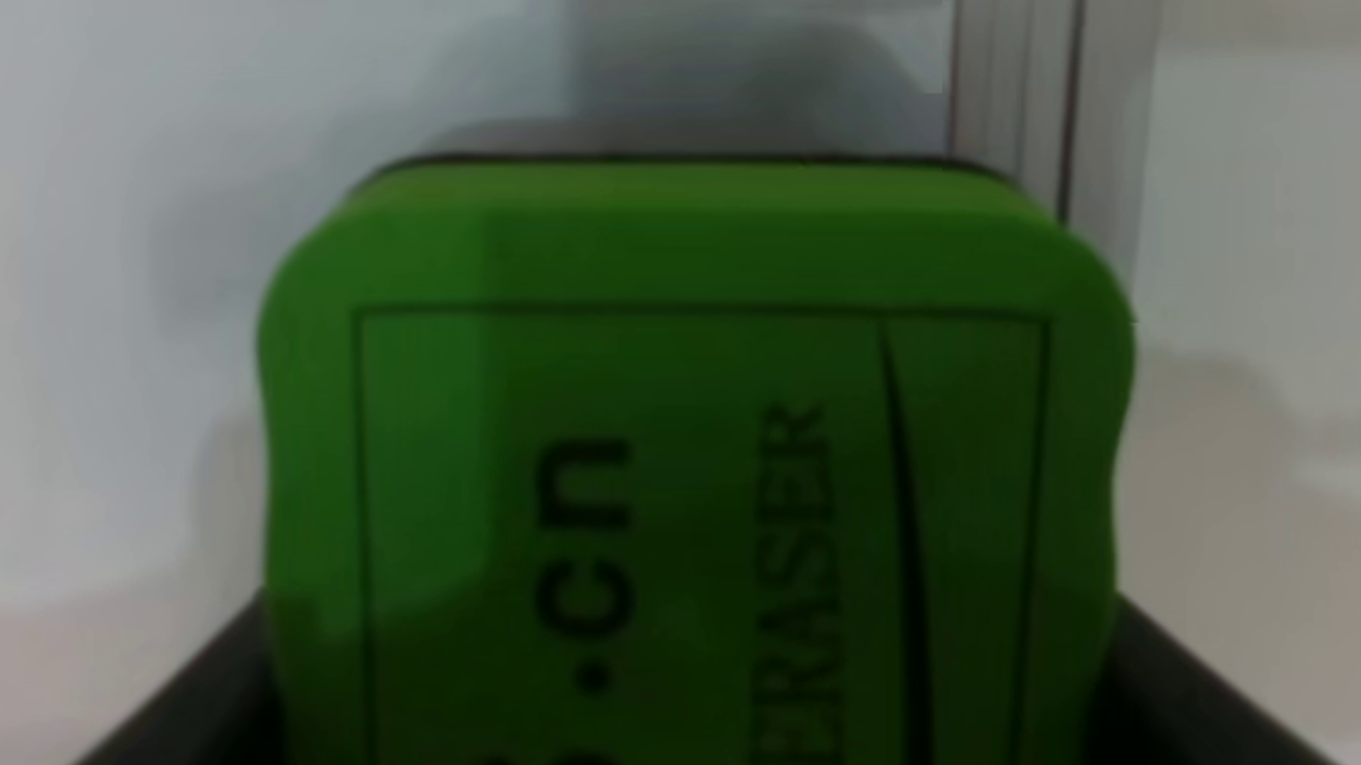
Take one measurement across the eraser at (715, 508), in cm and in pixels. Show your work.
Real span: about 5.4 cm
Edge pixels: (269, 508), (1111, 508)
Span in the image = 1111 - 269 = 842 px
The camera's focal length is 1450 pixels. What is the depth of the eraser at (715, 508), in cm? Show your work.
Distance = focal length * real span / span in the image = 1450 * 5.4 / 842 = 9.3 cm
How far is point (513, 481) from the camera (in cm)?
9.3
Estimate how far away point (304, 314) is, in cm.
9.1
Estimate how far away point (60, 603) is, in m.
0.161
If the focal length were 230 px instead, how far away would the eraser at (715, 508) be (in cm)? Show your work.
Distance = focal length * real span / span in the image = 230 * 5.4 / 842 = 1.5 cm
